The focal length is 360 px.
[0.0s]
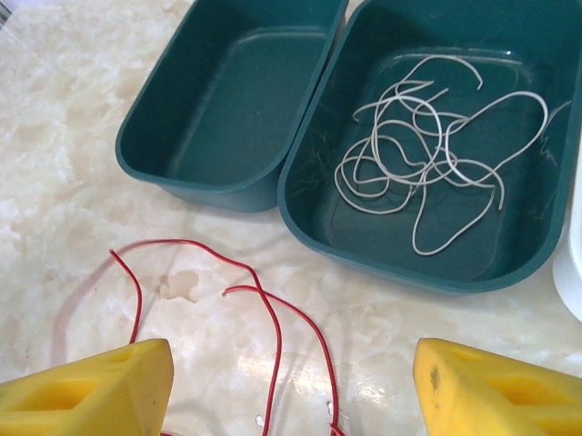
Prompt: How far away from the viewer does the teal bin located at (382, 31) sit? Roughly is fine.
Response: Somewhere near 0.31 metres.

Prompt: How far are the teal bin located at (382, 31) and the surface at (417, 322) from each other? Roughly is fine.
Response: Estimated: 0.25 metres.

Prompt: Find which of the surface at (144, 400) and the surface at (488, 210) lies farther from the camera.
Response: The surface at (488, 210), I'd say.

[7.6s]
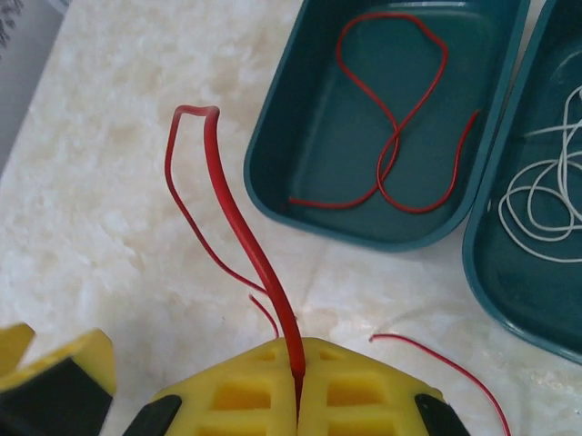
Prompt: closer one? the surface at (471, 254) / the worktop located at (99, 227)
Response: That would be the surface at (471, 254).

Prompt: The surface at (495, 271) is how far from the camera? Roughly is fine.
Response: Estimated at 0.25 metres.

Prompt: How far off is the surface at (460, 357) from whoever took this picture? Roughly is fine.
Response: Depth: 0.25 metres.

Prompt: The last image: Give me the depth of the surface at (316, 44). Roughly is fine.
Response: 0.32 metres or so.

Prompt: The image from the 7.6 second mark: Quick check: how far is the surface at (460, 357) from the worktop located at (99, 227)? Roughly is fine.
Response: 0.39 metres

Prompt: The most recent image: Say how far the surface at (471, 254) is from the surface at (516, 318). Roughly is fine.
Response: Close to 0.07 metres.

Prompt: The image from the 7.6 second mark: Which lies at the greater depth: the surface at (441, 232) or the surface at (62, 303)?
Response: The farther one is the surface at (62, 303).

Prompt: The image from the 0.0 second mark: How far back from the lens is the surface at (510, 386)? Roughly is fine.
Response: Roughly 0.07 metres.

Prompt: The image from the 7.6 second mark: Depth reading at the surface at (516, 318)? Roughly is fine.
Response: Depth: 0.24 metres.

